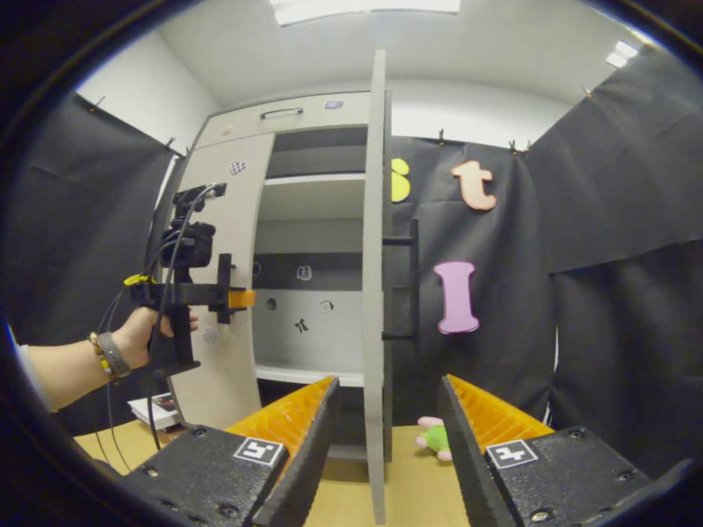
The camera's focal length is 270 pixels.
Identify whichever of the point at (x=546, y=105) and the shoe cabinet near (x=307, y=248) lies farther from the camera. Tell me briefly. The point at (x=546, y=105) lies farther out.
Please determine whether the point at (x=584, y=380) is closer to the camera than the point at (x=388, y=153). no
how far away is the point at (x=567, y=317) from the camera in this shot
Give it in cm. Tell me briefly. That's 74 centimeters.
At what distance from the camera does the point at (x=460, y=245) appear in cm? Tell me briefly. That's 98 centimeters.
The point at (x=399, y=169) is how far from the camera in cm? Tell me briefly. Depth: 106 centimeters.
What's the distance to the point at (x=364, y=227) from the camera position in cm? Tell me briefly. Its depth is about 22 centimeters.
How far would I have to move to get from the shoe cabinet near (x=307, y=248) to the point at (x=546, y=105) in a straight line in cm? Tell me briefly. Estimated: 213 centimeters.
